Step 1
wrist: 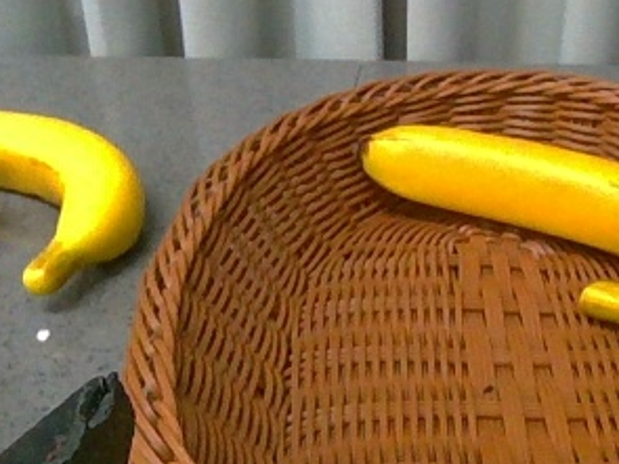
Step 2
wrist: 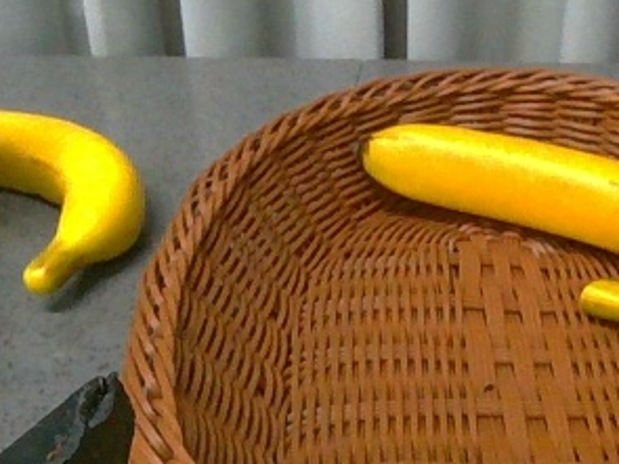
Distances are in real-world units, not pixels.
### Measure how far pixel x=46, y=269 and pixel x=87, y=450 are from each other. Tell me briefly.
Straight line: 300mm.

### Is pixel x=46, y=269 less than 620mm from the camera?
yes

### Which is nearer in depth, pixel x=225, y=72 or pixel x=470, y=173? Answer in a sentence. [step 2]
The closer one is pixel x=470, y=173.

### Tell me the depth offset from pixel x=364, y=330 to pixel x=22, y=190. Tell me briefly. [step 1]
Close to 124mm.

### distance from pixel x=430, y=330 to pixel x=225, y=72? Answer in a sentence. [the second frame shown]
I'd say 339mm.

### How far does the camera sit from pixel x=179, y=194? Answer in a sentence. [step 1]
The camera is 462mm from pixel x=179, y=194.

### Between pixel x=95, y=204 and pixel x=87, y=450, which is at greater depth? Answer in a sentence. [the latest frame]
The farther one is pixel x=95, y=204.

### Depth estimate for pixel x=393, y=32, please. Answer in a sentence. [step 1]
The depth is 640mm.

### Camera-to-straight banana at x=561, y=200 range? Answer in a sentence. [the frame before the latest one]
Its depth is about 359mm.

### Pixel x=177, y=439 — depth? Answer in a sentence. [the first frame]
It's roughly 219mm from the lens.

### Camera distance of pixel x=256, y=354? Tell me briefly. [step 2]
314mm.

